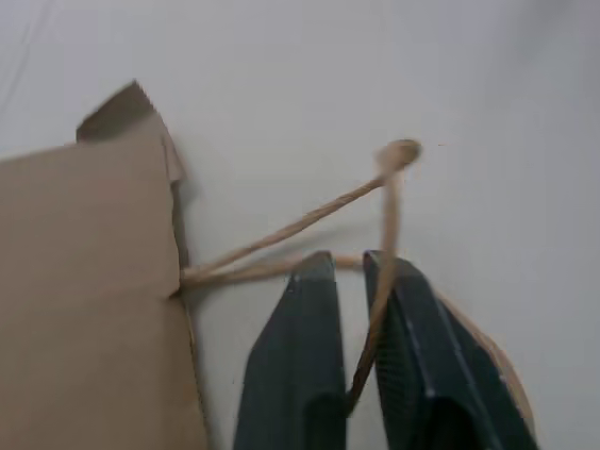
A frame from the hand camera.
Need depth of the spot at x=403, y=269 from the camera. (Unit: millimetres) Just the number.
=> 76
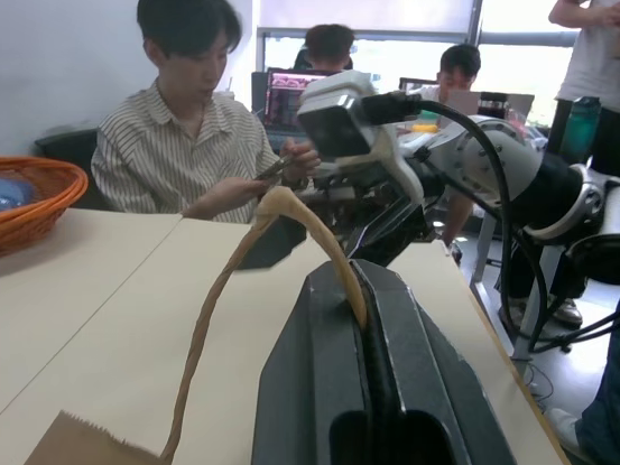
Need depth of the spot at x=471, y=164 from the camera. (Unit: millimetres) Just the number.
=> 341
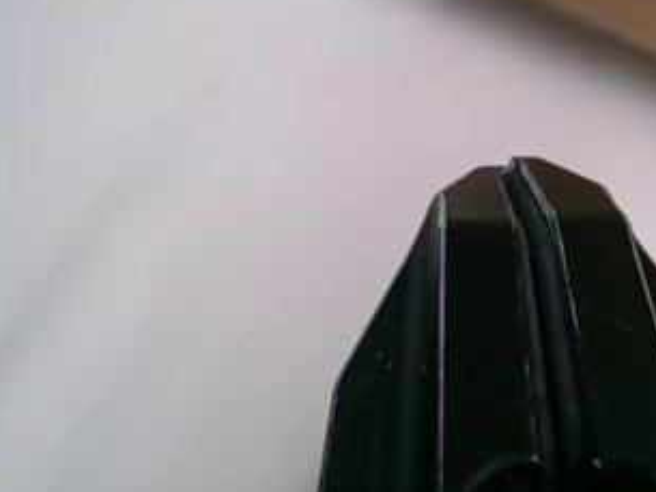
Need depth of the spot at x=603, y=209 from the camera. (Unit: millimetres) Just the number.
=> 74
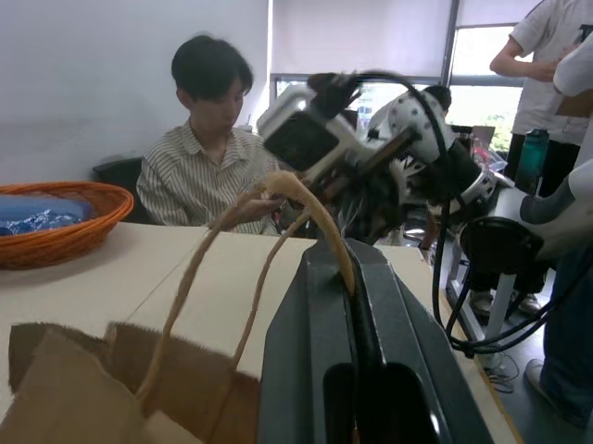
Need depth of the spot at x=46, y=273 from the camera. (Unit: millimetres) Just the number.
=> 551
